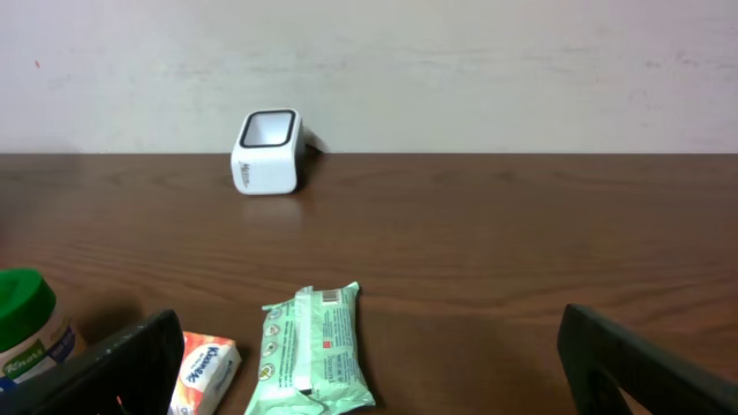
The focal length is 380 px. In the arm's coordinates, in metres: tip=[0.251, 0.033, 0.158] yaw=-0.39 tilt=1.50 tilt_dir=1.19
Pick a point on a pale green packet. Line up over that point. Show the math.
Pale green packet: at (311, 384)
Going straight down, the gripper lands: below the image
Error right in the image ≈ -0.047 m
Error up in the image ≈ 0.085 m
Image right, in the arm's axes = (cos(yaw), sin(yaw)) = (cos(-0.39), sin(-0.39)) = (0.925, -0.380)
Image up, in the arm's axes = (-sin(yaw), cos(yaw)) = (0.380, 0.925)
Move = error right × image right + error up × image up = -0.047 × (0.925, -0.380) + 0.085 × (0.380, 0.925) = (-0.011, 0.096) m
New position = tip + move = (0.251, 0.033) + (-0.011, 0.096) = (0.240, 0.129) m
Length of the move = √((-0.011)² + 0.096²) = 0.097 m
Lined up before the move (within 0.02 m)? 0.097 ≥ 0.02, so no
